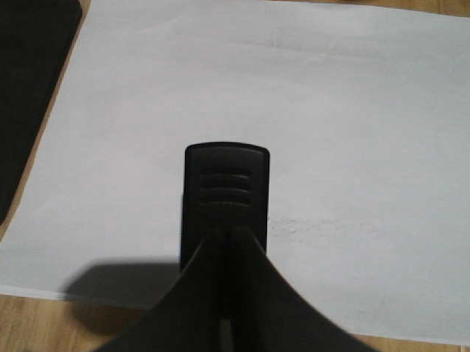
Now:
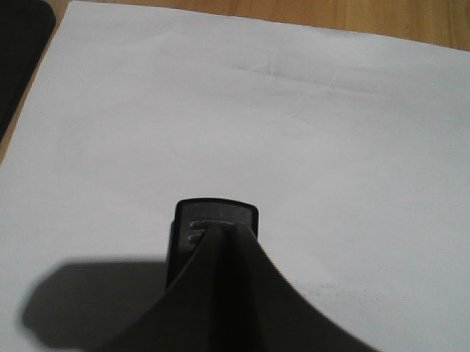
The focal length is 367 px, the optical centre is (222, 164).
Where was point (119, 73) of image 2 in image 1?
[140, 53]
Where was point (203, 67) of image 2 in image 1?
[213, 43]
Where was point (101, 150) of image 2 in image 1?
[128, 118]
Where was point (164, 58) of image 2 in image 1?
[178, 38]
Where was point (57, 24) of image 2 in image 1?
[84, 15]
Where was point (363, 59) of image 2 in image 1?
[357, 28]
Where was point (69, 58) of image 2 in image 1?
[96, 43]
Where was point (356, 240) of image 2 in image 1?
[352, 183]
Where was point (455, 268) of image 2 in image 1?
[442, 203]
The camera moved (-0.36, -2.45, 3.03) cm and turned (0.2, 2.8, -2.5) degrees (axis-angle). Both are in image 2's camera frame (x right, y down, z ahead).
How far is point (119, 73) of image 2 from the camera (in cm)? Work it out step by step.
In image 1: (140, 53)
Lens distortion: small
Without the rotation = (140, 53) rotated by (-0.2, -2.8, 2.5) degrees = (126, 49)
Parallax in y = 49 - 73 = -24 px
Pixels from centre = 49 - 164 = -115 px
Depth = (focal length · move down - pixels from centre · move ahead) / parallax = (367 · (-2.45) - (-115) · 3.03) / (-24) = (-899.15 - (-348.45)) / (-24) = -550.7 / (-24) = 22.9 cm
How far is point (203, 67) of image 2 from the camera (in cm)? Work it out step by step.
In image 1: (213, 43)
Lens distortion: small
Without the rotation = (213, 43) rotated by (-0.2, -2.8, 2.5) degrees = (200, 44)
Parallax in y = 44 - 67 = -23 px
Pixels from centre = 44 - 164 = -120 px
Depth = (focal length · move down - pixels from centre · move ahead) / parallax = (367 · (-2.45) - (-120) · 3.03) / (-23) = (-899.15 - (-363.6)) / (-23) = -535.55 / (-23) = 23.3 cm
